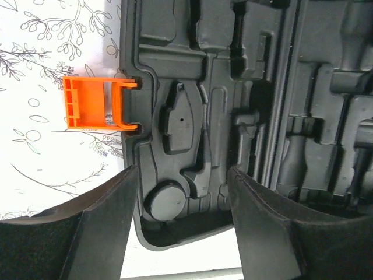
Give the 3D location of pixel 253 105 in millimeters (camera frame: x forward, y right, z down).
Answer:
(227, 66, -37)

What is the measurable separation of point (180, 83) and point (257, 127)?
99 millimetres

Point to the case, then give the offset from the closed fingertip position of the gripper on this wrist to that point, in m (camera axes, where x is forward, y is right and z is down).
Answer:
[192,116], offset (0.043, 0.007, -0.041)

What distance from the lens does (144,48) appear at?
154 mm

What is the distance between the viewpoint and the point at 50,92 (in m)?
0.152

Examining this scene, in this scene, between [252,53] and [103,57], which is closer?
[103,57]

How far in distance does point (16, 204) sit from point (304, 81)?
275mm

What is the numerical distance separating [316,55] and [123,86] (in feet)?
0.650

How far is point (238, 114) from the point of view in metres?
0.222

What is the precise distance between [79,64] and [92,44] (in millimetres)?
17

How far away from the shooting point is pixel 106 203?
9.1 centimetres

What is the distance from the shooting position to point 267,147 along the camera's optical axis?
0.767ft

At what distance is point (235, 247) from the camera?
0.300 meters

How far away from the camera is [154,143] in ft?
0.577

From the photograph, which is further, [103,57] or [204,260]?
[204,260]

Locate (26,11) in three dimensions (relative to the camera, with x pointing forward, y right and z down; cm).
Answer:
(13.6, -9.7, -8.0)

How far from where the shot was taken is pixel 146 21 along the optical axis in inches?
5.64

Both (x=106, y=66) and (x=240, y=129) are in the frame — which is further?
(x=240, y=129)

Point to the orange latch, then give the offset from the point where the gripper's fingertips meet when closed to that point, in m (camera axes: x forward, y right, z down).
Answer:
(93,111), offset (0.011, -0.063, -0.041)
